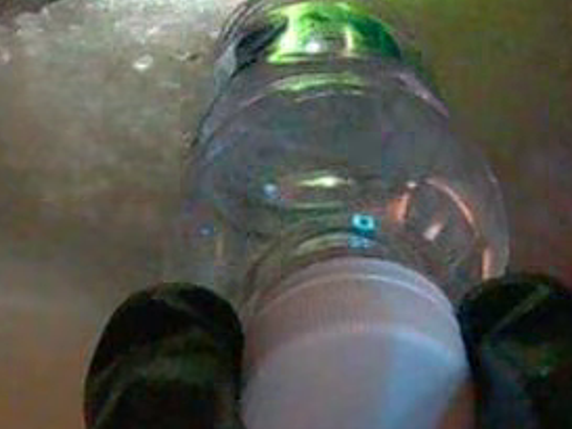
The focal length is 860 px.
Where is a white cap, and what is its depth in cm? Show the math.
Pixel: (357, 381)
Edge pixels: (246, 384), (468, 384)
Apparent size = 468 - 246 = 222 px
Physical size: about 2.3 cm
Distance from the camera = focal length * physical size / apparent size = 860 * 2.3 / 222 = 8.9 cm
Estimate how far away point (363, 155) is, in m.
0.131
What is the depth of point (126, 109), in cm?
24.9
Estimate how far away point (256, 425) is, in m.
0.089
